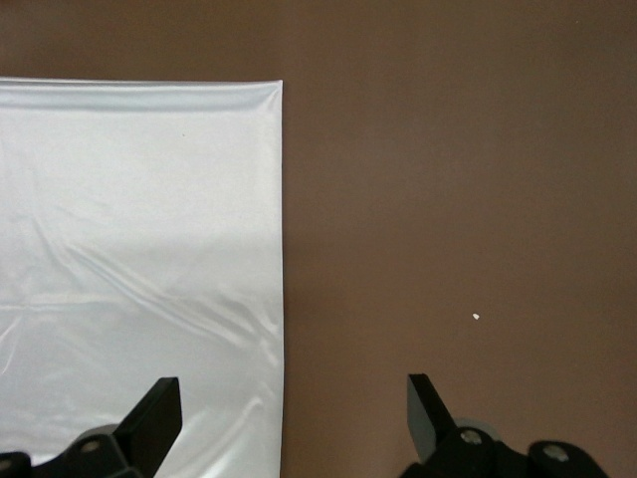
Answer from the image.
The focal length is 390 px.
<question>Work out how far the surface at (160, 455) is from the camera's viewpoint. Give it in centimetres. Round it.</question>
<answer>It's 13 centimetres away.</answer>
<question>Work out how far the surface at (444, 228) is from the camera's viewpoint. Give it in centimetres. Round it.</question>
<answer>53 centimetres or so.</answer>
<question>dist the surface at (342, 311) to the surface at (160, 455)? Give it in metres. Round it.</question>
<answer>~0.44 metres</answer>
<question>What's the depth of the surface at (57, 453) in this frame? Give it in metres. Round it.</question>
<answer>Looks like 0.55 metres.</answer>
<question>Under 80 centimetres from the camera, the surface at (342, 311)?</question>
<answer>Yes.</answer>
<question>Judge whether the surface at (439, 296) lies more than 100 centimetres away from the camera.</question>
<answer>No.</answer>
